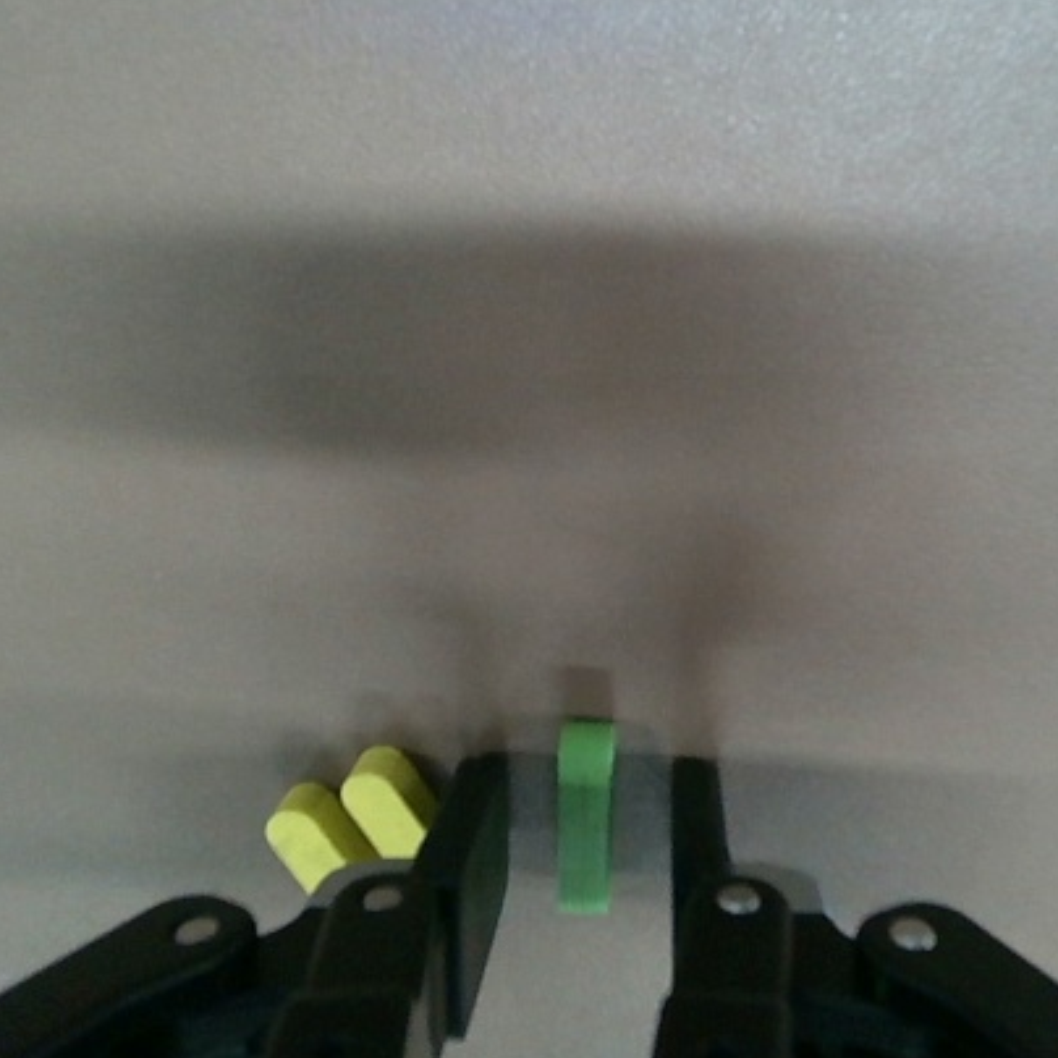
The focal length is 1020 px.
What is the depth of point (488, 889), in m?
0.146
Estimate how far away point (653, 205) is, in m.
0.134
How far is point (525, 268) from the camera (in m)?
0.137
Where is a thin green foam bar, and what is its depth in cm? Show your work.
Pixel: (587, 739)
Opposite edges: (587, 721), (587, 915)
Size in pixels = 915 - 721 = 194 px
Physical size ~ 3.1 cm
Distance = focal length * physical size / size in pixels = 1020 * 3.1 / 194 = 16.3 cm
